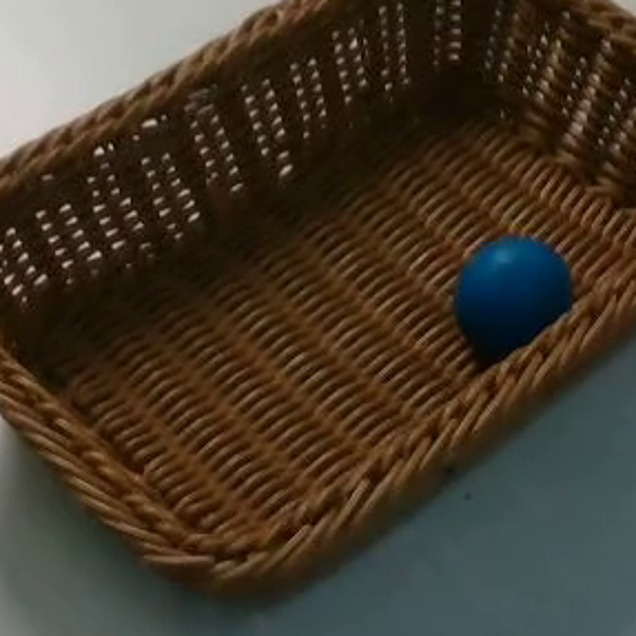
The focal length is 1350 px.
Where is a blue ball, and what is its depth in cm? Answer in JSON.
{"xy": [515, 284], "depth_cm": 47.7}
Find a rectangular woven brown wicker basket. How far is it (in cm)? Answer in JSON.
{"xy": [191, 286], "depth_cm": 52.9}
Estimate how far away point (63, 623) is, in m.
0.451
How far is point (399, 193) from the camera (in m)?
0.561
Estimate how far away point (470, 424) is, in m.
0.420
